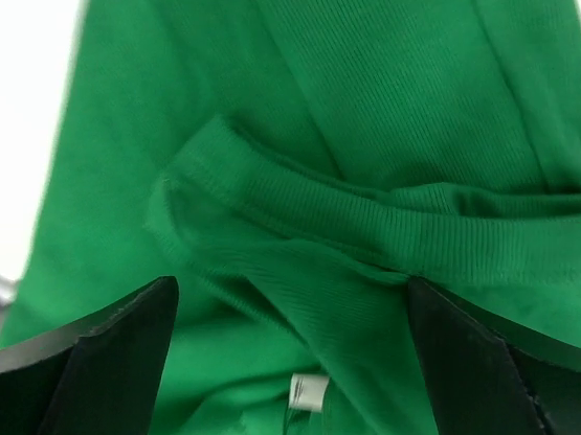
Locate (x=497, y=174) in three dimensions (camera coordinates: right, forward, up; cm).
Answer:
(7.9, 15.6, 1.7)

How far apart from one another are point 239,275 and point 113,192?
6.5 cm

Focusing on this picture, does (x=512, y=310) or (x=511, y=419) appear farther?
(x=512, y=310)

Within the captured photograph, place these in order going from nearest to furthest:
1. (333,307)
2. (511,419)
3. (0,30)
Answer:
(511,419) < (333,307) < (0,30)

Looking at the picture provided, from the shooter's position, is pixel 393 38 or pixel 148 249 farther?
pixel 148 249

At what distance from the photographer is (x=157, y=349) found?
12.7 cm

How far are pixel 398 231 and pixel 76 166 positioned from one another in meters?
0.130

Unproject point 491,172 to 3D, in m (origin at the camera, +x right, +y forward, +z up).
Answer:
(0.077, 0.156, 0.017)

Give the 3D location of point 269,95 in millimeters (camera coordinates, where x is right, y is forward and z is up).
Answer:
(-8, 157, 46)

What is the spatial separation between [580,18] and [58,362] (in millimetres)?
191

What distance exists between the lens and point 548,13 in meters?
0.146

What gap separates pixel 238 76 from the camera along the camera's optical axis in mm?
155

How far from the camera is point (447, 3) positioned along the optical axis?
0.484ft

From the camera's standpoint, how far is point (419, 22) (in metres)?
0.148

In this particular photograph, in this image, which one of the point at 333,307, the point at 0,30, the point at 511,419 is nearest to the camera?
the point at 511,419

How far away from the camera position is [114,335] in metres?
0.097

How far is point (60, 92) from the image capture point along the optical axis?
0.173 m

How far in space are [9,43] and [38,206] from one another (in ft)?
0.223

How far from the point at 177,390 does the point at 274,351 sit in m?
0.049

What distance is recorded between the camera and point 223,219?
0.147 m

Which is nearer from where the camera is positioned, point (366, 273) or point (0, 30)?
point (366, 273)

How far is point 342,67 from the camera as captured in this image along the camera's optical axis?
0.495 feet

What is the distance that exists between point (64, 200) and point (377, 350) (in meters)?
0.139
